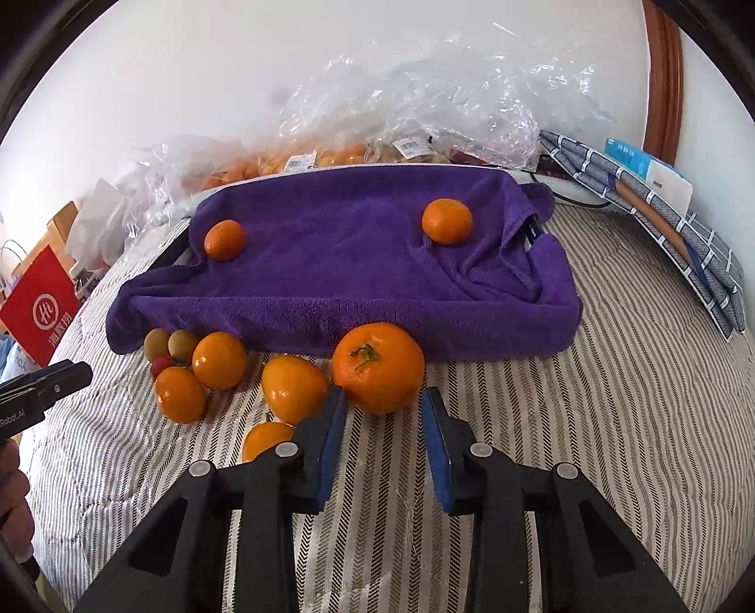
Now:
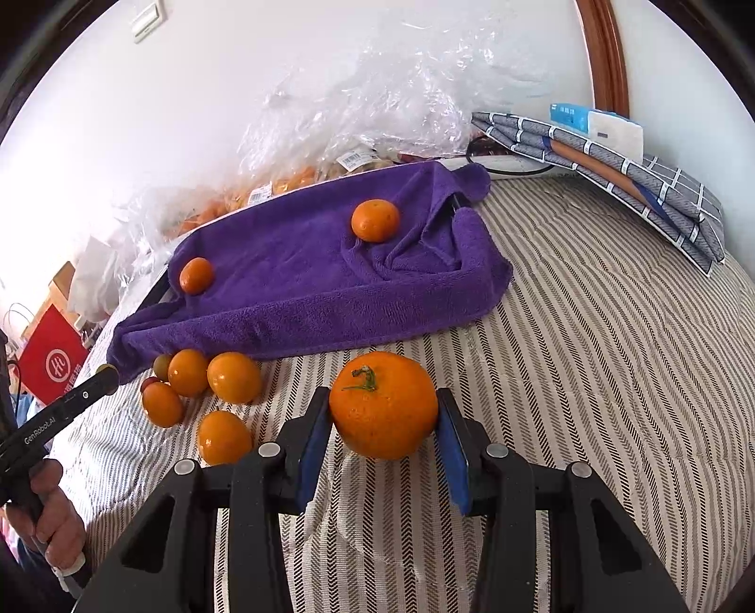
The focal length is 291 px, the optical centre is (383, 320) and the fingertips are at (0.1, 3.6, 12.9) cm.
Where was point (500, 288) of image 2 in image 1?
[577, 325]
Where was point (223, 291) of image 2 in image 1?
[257, 263]
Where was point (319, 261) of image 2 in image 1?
[380, 253]
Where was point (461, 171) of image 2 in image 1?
[526, 187]
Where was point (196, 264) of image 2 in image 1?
[226, 227]
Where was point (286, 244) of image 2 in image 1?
[337, 225]
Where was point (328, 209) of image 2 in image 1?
[386, 195]
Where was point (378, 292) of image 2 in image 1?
[469, 311]
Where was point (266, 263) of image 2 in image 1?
[313, 242]
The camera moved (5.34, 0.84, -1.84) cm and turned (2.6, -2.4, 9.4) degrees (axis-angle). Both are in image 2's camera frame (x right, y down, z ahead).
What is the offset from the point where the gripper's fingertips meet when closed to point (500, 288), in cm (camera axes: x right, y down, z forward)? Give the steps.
Same point in image 1: (577, 325)
Lens distortion: too large to triangulate
Estimated depth ≈ 16.1 cm
Right of the camera ≈ 6.9 cm
Down from the camera ≈ -1.9 cm
Offset = (right, down, depth) - fingertips = (6.9, -1.9, 16.1) - (0.1, 3.6, 12.9) = (6.8, -5.5, 3.2) cm
Between the fingers? no
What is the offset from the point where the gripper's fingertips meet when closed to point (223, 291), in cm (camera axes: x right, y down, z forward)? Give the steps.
Same point in image 1: (257, 263)
Lens distortion: too large to triangulate
Estimated depth ≈ 25.4 cm
Right of the camera ≈ -15.7 cm
Down from the camera ≈ -2.9 cm
Offset = (right, down, depth) - fingertips = (-15.7, -2.9, 25.4) - (0.1, 3.6, 12.9) = (-15.8, -6.5, 12.5) cm
Between the fingers? no
